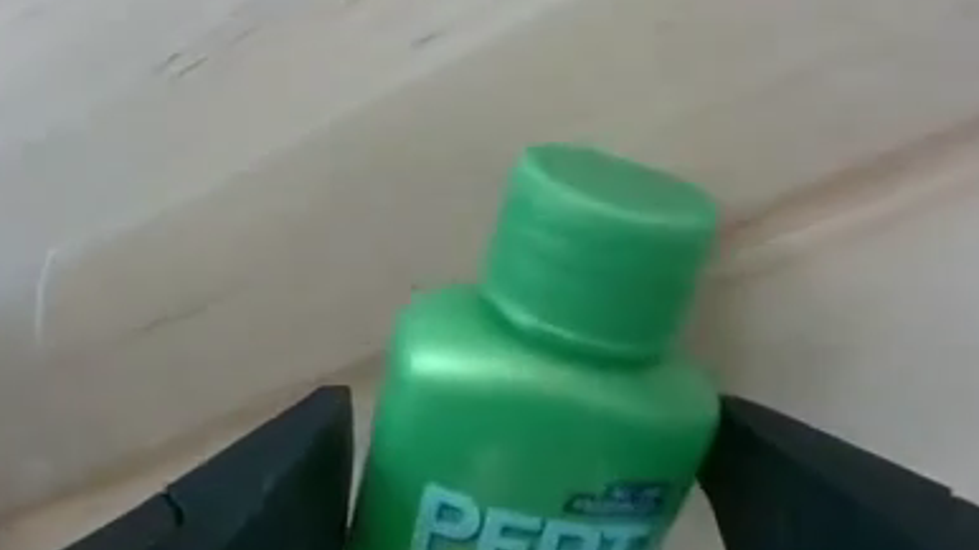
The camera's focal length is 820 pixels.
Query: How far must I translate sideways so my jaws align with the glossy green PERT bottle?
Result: Left 3mm
